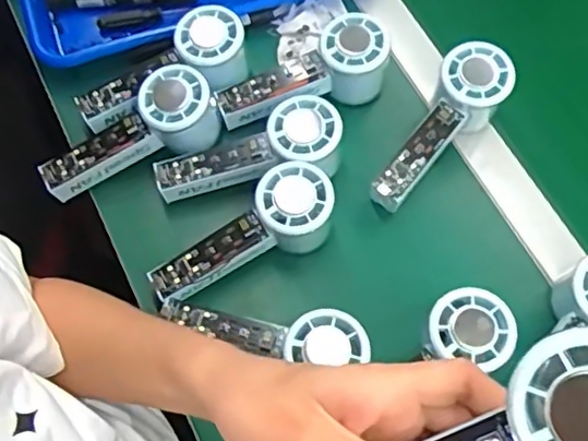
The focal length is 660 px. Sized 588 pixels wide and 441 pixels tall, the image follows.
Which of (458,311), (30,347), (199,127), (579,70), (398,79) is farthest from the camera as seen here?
(579,70)

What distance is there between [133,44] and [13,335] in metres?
0.317

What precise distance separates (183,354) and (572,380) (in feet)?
0.576

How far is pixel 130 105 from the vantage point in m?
0.548

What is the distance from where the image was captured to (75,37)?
24.59 inches

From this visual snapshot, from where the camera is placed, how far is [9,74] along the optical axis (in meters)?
0.764

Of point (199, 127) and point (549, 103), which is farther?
point (549, 103)

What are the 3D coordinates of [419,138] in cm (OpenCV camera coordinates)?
(9.9, -6.5, 53.0)

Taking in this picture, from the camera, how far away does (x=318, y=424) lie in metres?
0.265

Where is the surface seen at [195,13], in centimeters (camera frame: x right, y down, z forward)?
(-8.2, -17.4, 55.3)

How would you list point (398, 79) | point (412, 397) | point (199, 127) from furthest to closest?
point (398, 79) → point (199, 127) → point (412, 397)

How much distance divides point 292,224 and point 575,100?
59.2 centimetres

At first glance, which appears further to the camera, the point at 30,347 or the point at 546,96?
the point at 546,96

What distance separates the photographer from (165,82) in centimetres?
52.0

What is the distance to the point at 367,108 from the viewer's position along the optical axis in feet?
1.966

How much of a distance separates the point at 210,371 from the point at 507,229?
36.4 centimetres

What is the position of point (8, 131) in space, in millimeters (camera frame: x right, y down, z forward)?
(-366, -114, 834)

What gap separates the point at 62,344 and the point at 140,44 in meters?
0.299

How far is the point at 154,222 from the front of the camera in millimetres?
570

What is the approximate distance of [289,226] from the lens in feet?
1.592

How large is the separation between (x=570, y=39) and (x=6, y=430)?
828 millimetres

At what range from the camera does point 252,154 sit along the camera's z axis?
0.521 metres

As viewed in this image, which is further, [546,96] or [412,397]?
[546,96]
